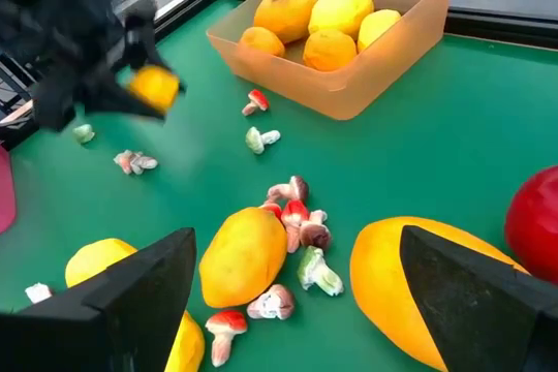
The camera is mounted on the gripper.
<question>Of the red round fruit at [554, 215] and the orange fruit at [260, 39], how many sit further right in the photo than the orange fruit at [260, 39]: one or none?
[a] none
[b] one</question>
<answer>b</answer>
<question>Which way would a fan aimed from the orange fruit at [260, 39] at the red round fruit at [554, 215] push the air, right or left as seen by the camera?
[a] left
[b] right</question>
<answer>b</answer>
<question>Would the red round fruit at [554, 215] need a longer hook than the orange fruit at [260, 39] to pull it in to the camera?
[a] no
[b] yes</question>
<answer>a</answer>
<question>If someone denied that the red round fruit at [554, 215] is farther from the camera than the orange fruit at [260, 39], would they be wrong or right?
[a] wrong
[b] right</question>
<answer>b</answer>
